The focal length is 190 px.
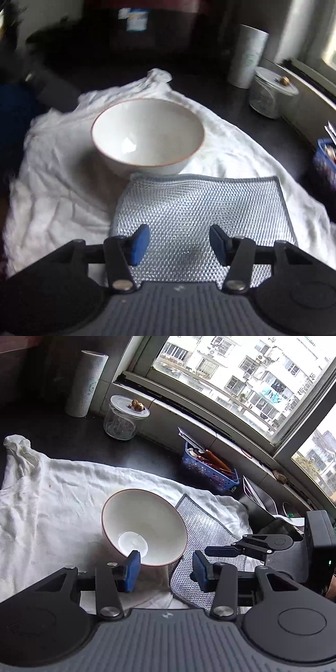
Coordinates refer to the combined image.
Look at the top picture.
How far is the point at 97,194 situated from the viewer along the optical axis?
0.642 feet

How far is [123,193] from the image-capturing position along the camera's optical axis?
195mm

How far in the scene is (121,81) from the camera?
390 millimetres

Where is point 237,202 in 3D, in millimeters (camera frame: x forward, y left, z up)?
(204, -78, -38)

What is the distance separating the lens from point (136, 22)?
37.4cm

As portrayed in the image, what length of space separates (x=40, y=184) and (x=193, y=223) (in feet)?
0.602

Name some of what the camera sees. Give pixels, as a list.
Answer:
- silver mesh scrubbing cloth (198,207)

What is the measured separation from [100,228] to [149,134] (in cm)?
12.3

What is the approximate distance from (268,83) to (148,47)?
12.63 inches

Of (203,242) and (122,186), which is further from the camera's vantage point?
(122,186)

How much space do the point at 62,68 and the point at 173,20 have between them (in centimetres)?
34.1

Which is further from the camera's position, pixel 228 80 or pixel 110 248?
pixel 228 80

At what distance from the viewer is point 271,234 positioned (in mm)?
179

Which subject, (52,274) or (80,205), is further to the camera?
(80,205)

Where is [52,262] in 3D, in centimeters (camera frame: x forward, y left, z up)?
(6.0, 4.7, -3.6)

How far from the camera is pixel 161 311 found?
0.043 meters

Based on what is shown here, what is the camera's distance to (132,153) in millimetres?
223

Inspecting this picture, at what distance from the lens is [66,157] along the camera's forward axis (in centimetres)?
22.8
